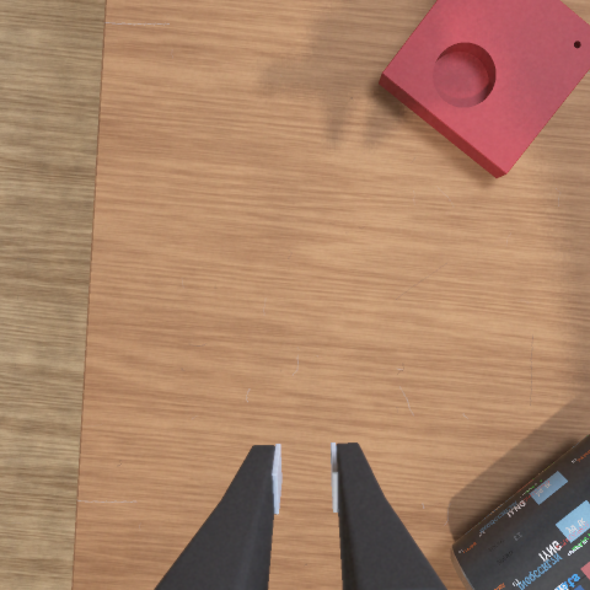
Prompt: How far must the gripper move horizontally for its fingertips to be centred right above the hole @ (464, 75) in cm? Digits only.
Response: 18.4

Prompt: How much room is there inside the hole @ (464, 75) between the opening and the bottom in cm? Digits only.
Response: 1.4

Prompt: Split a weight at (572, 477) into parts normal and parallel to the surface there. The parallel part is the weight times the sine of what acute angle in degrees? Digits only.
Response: 72

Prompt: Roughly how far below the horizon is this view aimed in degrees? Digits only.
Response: 84

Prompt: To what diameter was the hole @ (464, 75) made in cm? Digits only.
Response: 3.8

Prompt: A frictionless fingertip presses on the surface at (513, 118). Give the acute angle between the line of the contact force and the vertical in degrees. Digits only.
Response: 0

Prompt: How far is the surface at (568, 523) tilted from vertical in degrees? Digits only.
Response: 49

